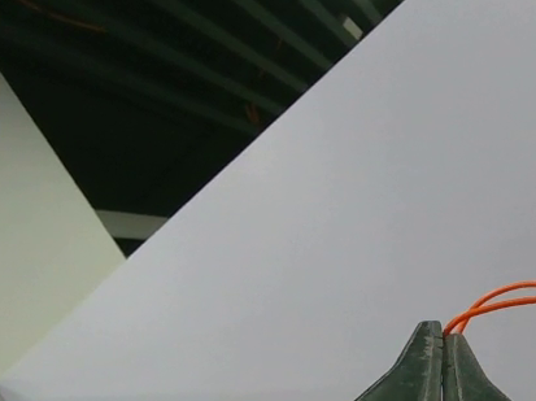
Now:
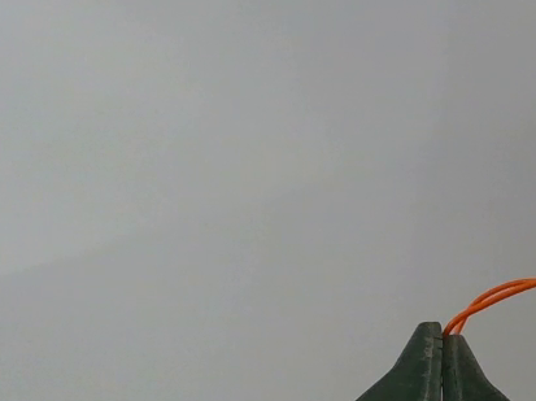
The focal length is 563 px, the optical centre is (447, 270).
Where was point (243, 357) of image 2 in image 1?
out of view
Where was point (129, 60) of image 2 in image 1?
[403, 263]
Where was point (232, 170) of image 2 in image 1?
hidden
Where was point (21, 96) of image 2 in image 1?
[311, 266]
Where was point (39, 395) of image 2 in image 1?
out of view
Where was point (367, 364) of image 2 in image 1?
out of view
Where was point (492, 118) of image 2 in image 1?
out of view
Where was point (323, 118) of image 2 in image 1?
out of view
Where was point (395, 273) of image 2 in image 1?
out of view
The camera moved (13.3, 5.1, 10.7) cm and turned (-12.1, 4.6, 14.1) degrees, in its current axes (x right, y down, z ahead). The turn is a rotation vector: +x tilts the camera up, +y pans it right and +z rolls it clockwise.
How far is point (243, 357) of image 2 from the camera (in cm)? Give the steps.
Same point in image 1: out of view, so can't triangulate
Depth ≈ 44.4 cm
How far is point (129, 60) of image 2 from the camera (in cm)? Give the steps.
Same point in image 1: (403, 263)
Lens distortion: small
Without the rotation = (403, 263) rotated by (12.1, -4.6, -14.1) degrees = (341, 160)
Disparity in x = 341 − 129 = 212 px
Pixels from centre = 341 − 447 = -106 px
Depth = (focal length × move right − pixels from centre × move ahead) / disparity = (563 × 13.3 − (-106) × 10.7) / 212 = (7487.9 − (-1134.2)) / 212 = 8622.1 / 212 = 40.7 cm
